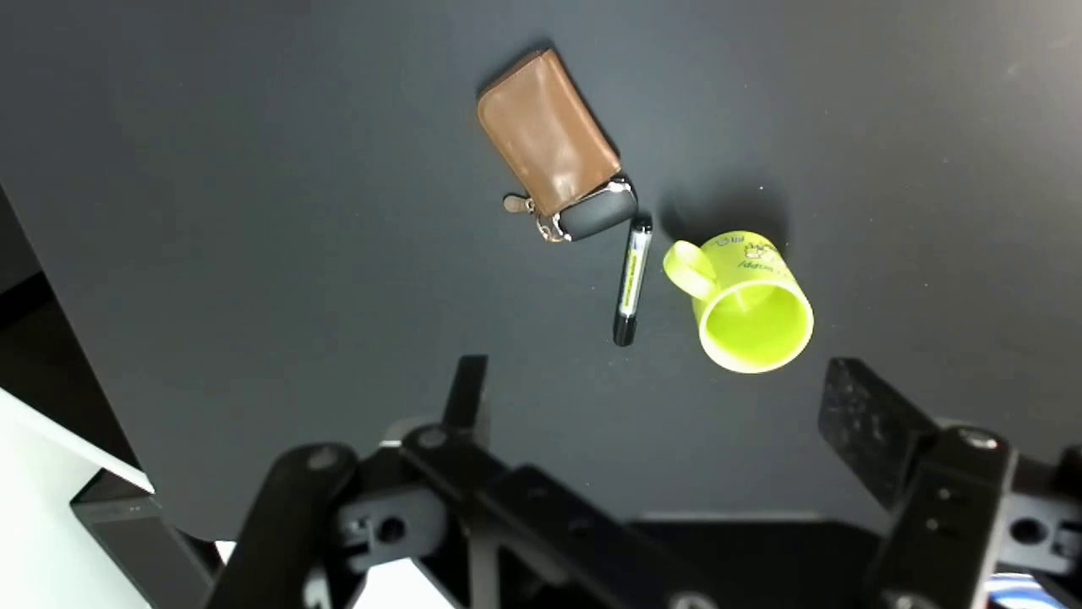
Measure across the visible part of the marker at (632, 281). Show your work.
Actual size ≈ 13.3 cm
Endpoints: (621, 346), (644, 212)
Apparent size = √((644 - 621)² + (346 - 212)²) = 136 px
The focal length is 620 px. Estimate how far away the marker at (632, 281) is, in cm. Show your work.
Depth = focal length × actual size / apparent size = 620 × 13.3 / 136 = 60.6 cm
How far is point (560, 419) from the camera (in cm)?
67.5
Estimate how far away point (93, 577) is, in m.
1.198
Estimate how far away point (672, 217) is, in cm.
54.8
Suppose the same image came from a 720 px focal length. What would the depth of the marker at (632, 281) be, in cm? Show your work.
Depth = focal length × actual size / apparent size = 720 × 13.3 / 136 = 70.4 cm
